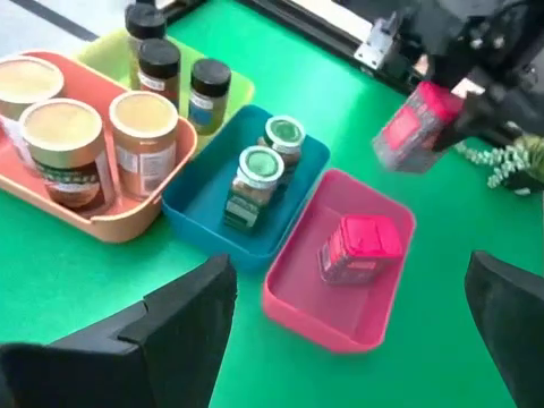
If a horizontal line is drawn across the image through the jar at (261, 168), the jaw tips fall below it.
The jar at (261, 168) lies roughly 10in from the fingertips.
